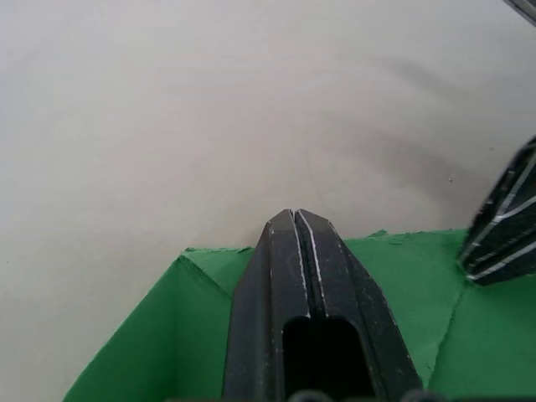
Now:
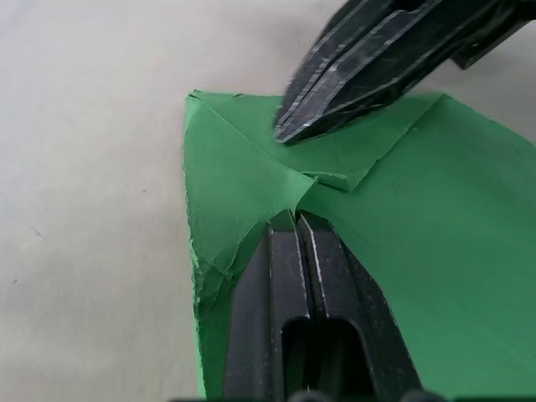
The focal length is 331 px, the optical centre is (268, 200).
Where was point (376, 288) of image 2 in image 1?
on the gripper
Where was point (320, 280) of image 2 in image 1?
on the gripper
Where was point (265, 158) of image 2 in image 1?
hidden
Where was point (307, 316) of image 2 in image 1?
on the gripper
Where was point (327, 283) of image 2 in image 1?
on the gripper
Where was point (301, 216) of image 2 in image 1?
on the gripper
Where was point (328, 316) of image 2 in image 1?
on the gripper
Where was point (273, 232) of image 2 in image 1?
on the gripper
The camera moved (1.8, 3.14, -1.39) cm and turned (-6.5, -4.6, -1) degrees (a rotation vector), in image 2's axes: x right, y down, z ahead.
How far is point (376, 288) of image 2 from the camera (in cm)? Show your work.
Same point in image 1: it moves with the camera, so can't triangulate
Depth by eye: about 6.7 cm
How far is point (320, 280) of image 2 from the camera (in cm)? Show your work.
Same point in image 1: it moves with the camera, so can't triangulate
Depth by eye: about 6.4 cm
